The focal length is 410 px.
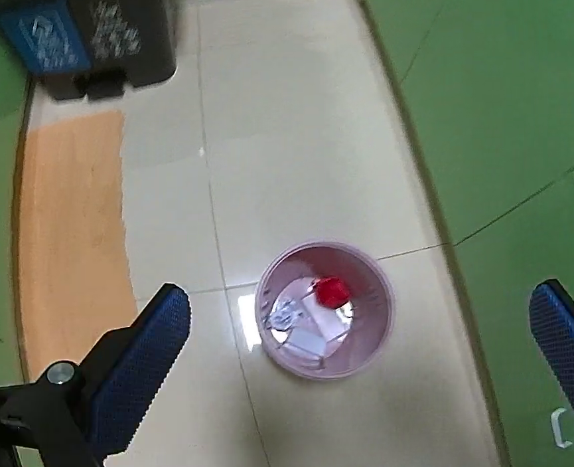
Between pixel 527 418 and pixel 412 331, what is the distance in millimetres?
296

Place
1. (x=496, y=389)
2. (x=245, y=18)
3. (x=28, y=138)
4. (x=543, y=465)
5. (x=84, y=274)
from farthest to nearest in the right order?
(x=245, y=18), (x=28, y=138), (x=84, y=274), (x=496, y=389), (x=543, y=465)

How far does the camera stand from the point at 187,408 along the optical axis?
724 mm

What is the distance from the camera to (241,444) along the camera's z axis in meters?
0.71

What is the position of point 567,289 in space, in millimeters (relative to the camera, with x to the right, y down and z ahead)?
(383, 92, 469)

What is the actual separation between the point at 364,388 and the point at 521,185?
18.75 inches

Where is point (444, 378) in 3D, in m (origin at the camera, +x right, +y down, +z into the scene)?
(0.311, 0.309, 0.763)

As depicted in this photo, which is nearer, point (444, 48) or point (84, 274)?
point (444, 48)

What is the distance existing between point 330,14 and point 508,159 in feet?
2.36

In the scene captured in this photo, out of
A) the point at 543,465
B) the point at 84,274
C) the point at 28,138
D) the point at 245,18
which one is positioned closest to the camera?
the point at 543,465

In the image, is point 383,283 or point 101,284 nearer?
point 383,283

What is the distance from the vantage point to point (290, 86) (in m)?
0.94

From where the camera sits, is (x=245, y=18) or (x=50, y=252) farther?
(x=245, y=18)

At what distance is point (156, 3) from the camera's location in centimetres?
68.1

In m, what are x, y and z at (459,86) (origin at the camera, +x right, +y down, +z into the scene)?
(0.302, -0.256, 0.640)

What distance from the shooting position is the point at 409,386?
0.76m

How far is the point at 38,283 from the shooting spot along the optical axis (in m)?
0.76

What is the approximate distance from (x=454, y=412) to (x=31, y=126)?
116.7 cm

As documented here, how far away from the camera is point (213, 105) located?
91.0cm

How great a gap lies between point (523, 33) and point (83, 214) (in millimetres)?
884

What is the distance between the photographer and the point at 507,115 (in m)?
0.53

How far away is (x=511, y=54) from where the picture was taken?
0.48m

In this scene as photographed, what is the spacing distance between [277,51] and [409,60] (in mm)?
349
